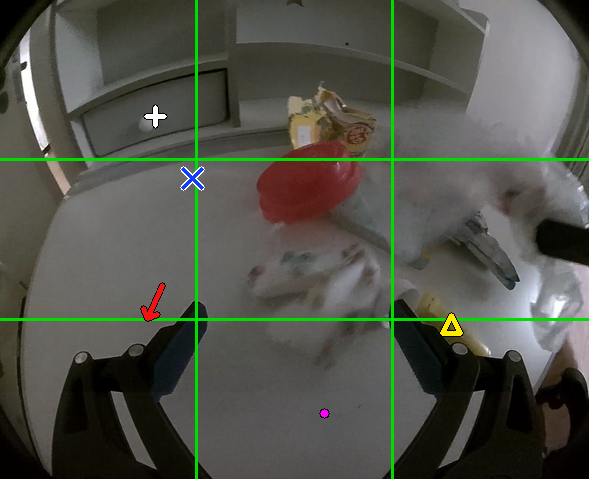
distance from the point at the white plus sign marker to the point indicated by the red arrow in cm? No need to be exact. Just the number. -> 27
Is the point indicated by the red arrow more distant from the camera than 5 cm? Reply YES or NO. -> YES
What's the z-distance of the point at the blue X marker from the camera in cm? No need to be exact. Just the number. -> 21
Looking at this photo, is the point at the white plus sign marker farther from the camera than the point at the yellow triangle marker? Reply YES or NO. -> YES
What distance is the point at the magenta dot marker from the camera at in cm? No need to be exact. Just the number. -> 10
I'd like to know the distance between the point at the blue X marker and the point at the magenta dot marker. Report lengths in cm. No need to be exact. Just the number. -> 23
